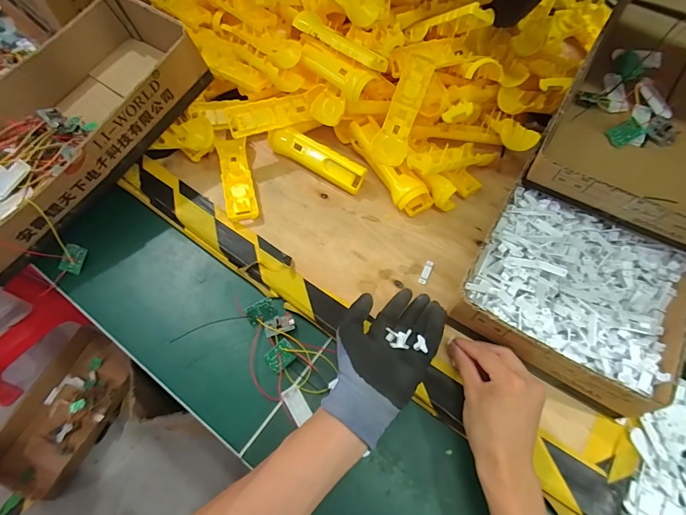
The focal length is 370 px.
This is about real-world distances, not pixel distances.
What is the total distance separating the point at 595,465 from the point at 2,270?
71.1 centimetres

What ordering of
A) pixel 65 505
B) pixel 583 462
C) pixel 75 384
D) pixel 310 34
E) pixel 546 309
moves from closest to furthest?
1. pixel 583 462
2. pixel 546 309
3. pixel 310 34
4. pixel 65 505
5. pixel 75 384

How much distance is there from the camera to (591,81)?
49.7 cm

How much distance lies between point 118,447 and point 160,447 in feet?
0.349

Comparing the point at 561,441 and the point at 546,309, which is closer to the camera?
the point at 561,441

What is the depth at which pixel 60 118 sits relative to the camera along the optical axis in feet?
1.684

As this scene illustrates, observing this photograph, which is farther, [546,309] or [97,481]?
[97,481]

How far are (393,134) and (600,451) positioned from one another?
1.485 feet

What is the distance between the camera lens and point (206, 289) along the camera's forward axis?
0.484 meters

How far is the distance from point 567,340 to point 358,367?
242 mm

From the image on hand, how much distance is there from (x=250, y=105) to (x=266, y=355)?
0.356m

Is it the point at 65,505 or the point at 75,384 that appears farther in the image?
the point at 75,384

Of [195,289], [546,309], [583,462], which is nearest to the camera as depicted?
[583,462]

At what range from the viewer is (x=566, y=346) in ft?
1.314

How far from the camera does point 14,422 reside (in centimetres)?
101.1

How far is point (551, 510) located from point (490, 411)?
0.129 meters

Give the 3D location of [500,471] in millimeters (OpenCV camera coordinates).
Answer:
(142, 193, 333)

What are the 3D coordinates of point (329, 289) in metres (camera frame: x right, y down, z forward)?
(-0.018, 0.041, 0.472)

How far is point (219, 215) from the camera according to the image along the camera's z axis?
1.695ft

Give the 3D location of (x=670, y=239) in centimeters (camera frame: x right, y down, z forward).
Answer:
(37.4, -2.1, 42.1)

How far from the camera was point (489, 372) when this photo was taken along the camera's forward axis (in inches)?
14.41

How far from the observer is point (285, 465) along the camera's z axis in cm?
32.3

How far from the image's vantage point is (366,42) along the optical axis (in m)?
0.557
